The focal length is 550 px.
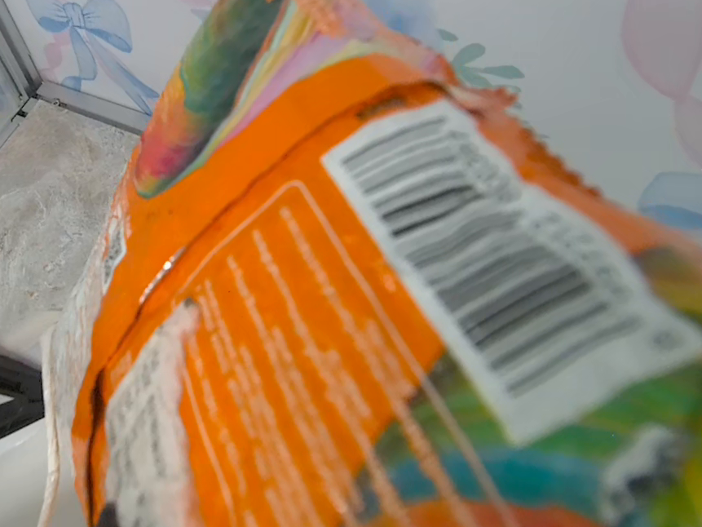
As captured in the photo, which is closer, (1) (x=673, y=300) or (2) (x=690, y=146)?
(1) (x=673, y=300)

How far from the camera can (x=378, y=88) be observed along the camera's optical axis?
0.08m

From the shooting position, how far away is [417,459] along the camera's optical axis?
6.1cm

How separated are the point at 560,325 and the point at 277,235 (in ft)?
0.10

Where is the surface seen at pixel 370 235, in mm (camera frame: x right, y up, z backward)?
(1, 3, -69)

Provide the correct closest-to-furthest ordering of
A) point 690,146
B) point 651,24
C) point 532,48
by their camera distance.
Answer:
point 651,24 < point 532,48 < point 690,146

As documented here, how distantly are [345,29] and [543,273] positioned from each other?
0.04 meters

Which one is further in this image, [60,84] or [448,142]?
[60,84]

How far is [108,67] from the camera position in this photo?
54.6cm

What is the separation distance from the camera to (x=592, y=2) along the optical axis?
1.193ft

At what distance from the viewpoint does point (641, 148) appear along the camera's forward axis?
0.43 metres

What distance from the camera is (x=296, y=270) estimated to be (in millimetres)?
70

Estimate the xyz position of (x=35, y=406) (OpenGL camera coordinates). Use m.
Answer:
(-0.112, -0.050, -0.178)

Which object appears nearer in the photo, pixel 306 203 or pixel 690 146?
pixel 306 203

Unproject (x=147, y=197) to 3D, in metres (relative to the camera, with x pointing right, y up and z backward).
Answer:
(-0.035, 0.011, -0.091)

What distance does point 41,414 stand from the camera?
0.18m

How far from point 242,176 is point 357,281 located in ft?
0.07

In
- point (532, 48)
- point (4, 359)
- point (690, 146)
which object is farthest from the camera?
point (690, 146)

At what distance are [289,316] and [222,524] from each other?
0.078 feet

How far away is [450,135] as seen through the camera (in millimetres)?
73

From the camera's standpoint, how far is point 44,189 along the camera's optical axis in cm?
51.1

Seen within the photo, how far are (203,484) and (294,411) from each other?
0.57 inches
